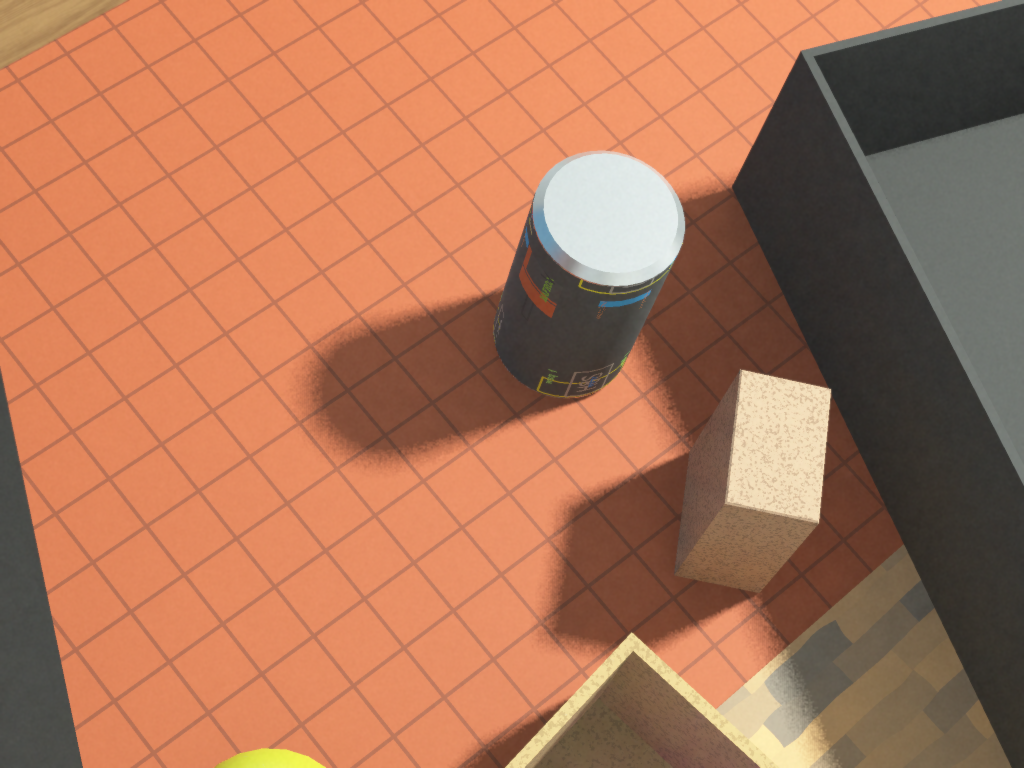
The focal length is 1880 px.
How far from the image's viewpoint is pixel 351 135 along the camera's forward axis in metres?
0.934

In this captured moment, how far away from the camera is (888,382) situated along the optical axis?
33.69 inches

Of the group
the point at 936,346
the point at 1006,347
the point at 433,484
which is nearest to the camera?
the point at 936,346

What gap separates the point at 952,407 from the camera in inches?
31.82

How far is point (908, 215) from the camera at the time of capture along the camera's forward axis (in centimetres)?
96.1

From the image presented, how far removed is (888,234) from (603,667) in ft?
0.748

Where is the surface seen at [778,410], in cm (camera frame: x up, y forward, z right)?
(-1.1, 80.1, 11.4)

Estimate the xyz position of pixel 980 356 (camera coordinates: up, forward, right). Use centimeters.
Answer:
(1.4, 93.2, 23.2)

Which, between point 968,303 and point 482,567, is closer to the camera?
point 482,567

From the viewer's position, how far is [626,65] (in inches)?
38.50

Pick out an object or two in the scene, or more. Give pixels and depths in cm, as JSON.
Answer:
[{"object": "can", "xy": [586, 272], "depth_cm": 78.3}]

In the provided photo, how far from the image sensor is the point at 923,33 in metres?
0.868

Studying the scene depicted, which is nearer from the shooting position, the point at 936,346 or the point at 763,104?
the point at 936,346

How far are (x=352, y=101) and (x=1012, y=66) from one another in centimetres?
33.0

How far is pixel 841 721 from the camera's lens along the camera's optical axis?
843 mm

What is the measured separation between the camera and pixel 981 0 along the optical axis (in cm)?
103.3

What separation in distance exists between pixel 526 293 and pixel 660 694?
0.184 meters

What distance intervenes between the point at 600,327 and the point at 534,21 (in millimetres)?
232
